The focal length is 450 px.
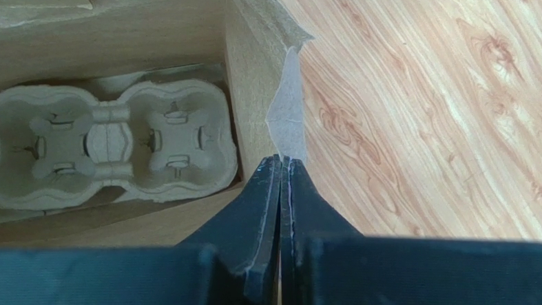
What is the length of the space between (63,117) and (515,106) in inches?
17.56

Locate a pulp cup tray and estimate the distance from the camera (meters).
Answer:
(109,144), 0.378 meters

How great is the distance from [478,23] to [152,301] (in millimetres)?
503

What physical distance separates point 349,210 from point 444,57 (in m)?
0.188

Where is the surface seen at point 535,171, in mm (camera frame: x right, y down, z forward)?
(286, 20, 473)

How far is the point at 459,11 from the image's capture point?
17.78 inches

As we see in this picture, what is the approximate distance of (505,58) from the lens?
460mm

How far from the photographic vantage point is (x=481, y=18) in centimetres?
45.5

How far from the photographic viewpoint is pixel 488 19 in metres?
0.456

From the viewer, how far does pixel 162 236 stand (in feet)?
1.110

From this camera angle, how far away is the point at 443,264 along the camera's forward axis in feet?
0.110

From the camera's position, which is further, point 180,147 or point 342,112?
point 342,112

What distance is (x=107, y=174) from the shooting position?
38.4cm

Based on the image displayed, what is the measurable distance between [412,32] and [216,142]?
232 millimetres

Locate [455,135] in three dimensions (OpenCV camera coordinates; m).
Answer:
(0.194, -0.018, 0.461)

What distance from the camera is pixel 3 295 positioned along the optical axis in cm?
3.3

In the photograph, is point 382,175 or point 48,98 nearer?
point 48,98

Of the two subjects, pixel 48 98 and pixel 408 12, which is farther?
pixel 408 12
